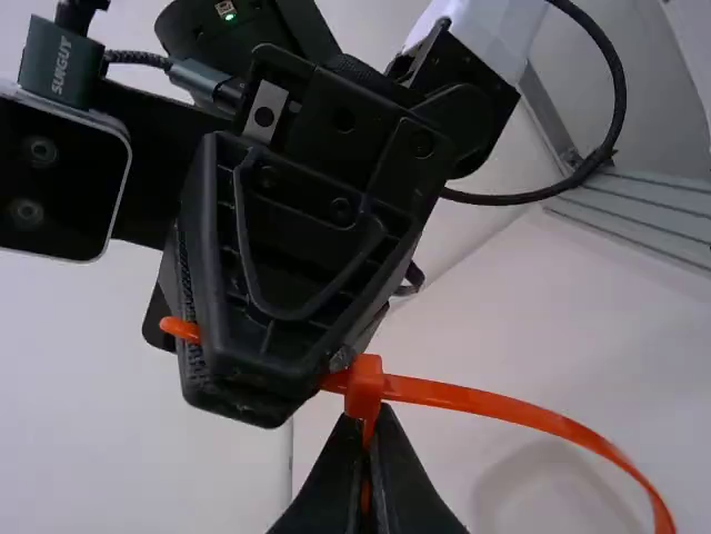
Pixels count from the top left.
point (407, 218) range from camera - 123 mm
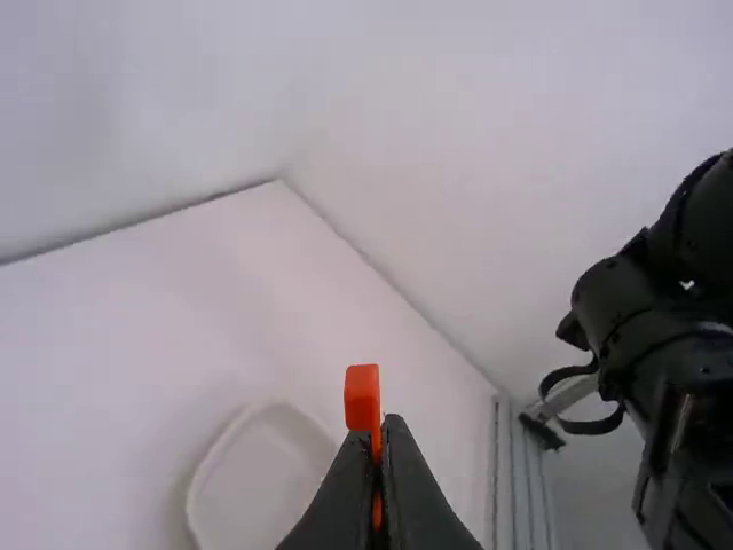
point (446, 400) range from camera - 845 mm
